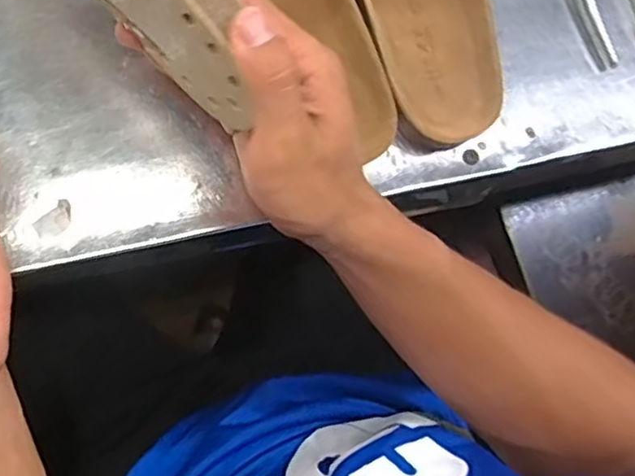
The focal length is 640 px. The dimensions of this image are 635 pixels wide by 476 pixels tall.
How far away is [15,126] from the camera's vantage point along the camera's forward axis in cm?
34.1

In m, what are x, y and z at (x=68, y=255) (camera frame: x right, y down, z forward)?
(-0.143, 0.010, 0.343)

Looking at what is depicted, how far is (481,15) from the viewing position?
0.425m

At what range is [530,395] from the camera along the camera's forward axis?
0.385 metres

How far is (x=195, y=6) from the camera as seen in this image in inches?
10.87

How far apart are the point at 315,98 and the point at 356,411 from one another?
254 millimetres

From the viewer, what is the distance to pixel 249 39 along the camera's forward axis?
10.95 inches

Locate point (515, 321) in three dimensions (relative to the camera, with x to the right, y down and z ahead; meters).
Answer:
(0.101, 0.044, 0.389)

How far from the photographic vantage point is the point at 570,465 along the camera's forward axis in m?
0.413

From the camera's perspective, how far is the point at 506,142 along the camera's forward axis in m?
0.446

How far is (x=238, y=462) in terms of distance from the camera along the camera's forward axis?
437mm

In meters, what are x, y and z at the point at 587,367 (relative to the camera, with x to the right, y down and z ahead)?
(0.139, 0.068, 0.401)

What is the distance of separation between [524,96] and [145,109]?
0.814 ft

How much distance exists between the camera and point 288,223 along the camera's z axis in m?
0.318
